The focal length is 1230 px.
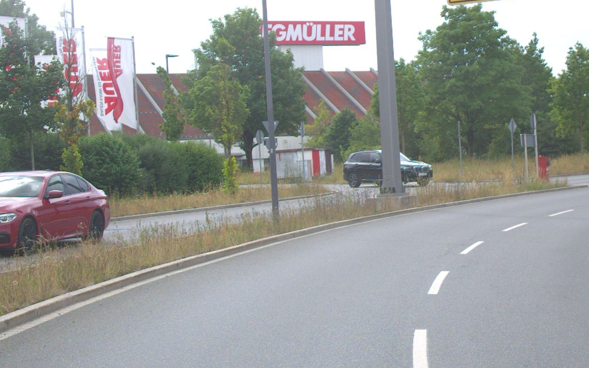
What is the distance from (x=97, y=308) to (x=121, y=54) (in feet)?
141

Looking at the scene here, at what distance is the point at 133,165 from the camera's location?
4749cm

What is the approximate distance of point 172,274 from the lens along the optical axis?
55.2ft

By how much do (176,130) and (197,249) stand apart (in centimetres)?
3895

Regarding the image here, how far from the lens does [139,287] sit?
15118 mm

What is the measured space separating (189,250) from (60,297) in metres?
6.70

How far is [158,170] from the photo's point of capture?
49.6m

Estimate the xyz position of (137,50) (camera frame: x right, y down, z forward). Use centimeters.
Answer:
(-712, -597, 5583)

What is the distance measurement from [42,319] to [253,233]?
11.7m

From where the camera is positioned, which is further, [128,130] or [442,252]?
[128,130]

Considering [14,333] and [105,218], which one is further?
[105,218]

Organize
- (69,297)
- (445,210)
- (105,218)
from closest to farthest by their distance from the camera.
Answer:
1. (69,297)
2. (105,218)
3. (445,210)

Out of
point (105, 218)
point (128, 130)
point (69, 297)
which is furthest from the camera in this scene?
point (128, 130)

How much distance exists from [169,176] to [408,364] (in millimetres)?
41385

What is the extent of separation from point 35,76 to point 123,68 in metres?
16.0

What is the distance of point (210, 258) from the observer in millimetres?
18572

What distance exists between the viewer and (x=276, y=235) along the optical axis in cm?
2343

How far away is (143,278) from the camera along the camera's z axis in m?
15.6

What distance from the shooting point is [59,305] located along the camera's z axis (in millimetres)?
12542

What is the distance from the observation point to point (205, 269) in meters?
17.5

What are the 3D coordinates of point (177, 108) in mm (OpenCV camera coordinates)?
(-5521, -3541, 58106)

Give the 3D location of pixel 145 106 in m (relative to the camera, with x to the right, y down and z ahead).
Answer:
(-6.76, -3.48, 56.07)

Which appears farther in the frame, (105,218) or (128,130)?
(128,130)
